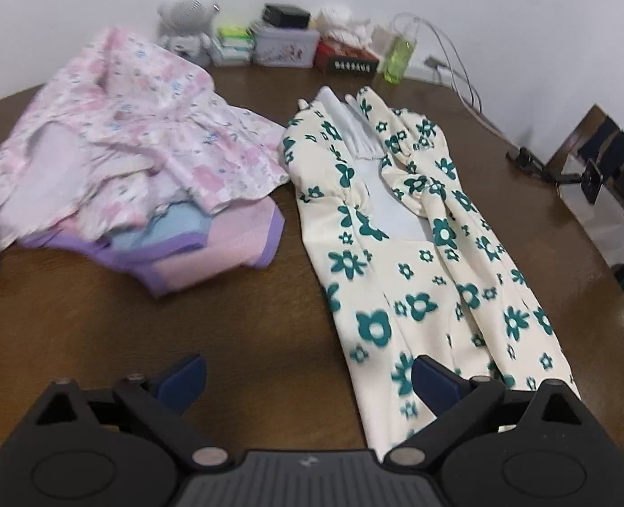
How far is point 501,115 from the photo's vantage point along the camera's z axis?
33.80 inches

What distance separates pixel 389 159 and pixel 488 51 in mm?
616

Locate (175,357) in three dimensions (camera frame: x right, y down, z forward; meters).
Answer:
(-0.085, 0.063, 0.188)

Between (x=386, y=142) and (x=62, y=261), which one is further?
(x=386, y=142)

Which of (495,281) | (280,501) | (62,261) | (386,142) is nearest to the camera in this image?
(280,501)

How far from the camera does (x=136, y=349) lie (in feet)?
0.603

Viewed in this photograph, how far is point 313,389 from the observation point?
0.651ft

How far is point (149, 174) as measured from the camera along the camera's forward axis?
0.213 metres

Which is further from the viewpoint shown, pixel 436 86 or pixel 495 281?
pixel 436 86

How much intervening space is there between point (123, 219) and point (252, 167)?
0.115 meters

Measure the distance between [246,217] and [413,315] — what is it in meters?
0.145

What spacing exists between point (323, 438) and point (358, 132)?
1.032 ft

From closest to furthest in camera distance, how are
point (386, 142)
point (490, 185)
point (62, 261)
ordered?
1. point (62, 261)
2. point (386, 142)
3. point (490, 185)

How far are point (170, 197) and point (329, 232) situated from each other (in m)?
0.123

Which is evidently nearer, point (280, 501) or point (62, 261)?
point (280, 501)

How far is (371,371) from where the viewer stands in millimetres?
202

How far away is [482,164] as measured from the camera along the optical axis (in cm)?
44.3

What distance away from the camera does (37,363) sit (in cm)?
15.5

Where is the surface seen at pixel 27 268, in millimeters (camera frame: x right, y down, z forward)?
(-220, 7, 189)

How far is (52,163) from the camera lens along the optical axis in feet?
0.692

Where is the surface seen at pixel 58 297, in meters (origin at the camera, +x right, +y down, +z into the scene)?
(-0.179, 0.028, 0.186)

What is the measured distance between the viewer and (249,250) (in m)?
0.233

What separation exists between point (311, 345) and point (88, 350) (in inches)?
5.88
